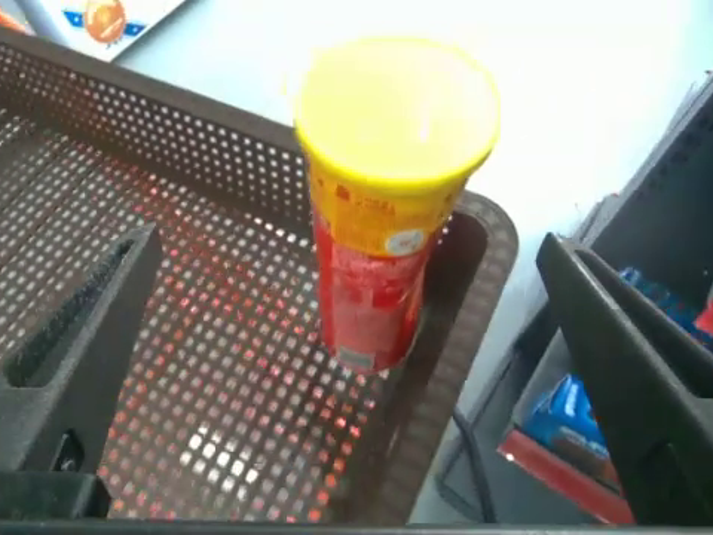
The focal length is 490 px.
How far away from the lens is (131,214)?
415 mm

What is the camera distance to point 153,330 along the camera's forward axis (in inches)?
14.42

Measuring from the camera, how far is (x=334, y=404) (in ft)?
1.13

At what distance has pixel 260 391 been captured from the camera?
345mm

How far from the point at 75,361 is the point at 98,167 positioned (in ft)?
1.39

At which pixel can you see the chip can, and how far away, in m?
(392, 223), 0.184 m

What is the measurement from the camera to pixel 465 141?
0.17 meters

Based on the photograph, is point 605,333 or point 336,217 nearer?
point 605,333

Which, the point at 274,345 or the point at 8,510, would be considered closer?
the point at 8,510

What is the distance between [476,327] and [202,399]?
0.640 ft

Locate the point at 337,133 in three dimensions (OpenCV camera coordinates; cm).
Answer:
(-0.7, -4.7, 17.2)

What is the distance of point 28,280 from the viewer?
384mm

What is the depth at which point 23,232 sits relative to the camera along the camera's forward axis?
40.6 centimetres

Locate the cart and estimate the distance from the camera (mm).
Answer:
(131,97), 377 mm

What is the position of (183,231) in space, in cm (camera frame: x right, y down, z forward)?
(-14.8, -3.1, 40.8)

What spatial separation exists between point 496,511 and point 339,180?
91.0 centimetres

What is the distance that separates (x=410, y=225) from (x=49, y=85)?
40.2 centimetres

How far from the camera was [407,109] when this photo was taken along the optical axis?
177mm

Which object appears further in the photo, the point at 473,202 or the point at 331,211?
the point at 473,202
